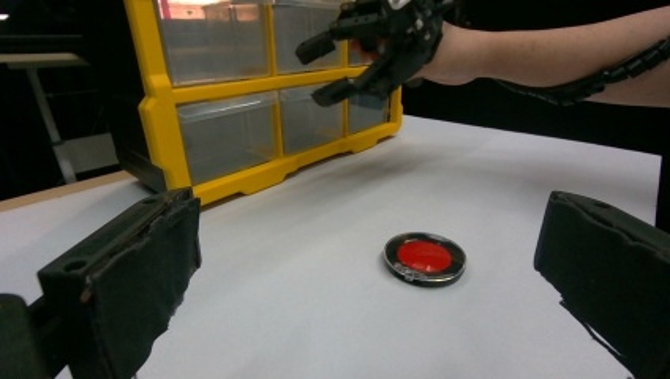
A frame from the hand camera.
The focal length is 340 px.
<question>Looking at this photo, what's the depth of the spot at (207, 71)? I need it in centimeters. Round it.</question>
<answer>It's about 32 cm away.</answer>
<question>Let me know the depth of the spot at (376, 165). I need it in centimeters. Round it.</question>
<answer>It's 47 cm away.</answer>
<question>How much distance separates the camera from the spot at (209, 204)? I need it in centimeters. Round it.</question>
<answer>36 cm from the camera.</answer>
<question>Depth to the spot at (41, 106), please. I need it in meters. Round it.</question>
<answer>Close to 1.34 m.</answer>
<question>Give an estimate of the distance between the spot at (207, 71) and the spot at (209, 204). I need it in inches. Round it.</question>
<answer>It comes to 5 in.</answer>
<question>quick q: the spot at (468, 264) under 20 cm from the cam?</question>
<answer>no</answer>
